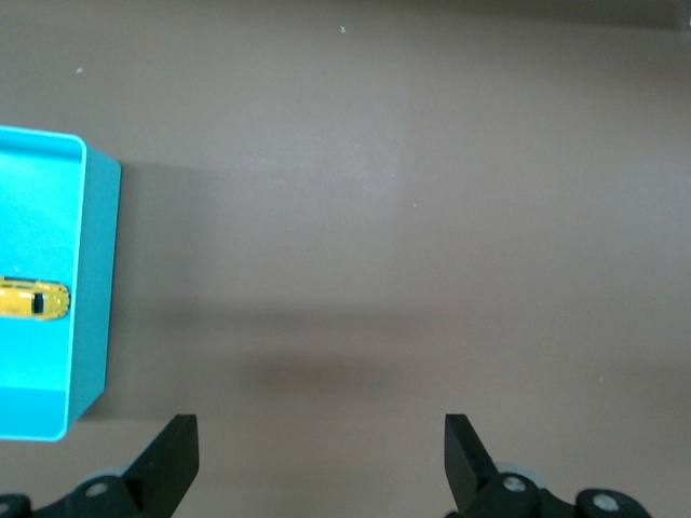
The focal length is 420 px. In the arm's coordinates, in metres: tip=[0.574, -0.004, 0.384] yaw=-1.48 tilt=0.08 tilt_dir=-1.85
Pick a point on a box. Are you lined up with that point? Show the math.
Box: at (94, 281)
Going straight down, the gripper lands at: (318, 276)
Offset right in the image ≈ -0.252 m
Offset up in the image ≈ 0.012 m
Image right, in the arm's axes = (cos(yaw), sin(yaw)) = (cos(-1.48), sin(-1.48)) = (0.091, -0.996)
Image up, in the arm's axes = (-sin(yaw), cos(yaw)) = (0.996, 0.091)
Move = offset right * image right + offset up * image up = -0.252 * (0.091, -0.996) + 0.012 * (0.996, 0.091) = (-0.011, 0.252) m
New position = tip + move = (0.574, -0.004) + (-0.011, 0.252) = (0.563, 0.248) m
Length of the move = sqrt((-0.011)^2 + 0.252^2) = 0.252 m
Lined up (within 0.02 m)? 0.252 >= 0.02, so no
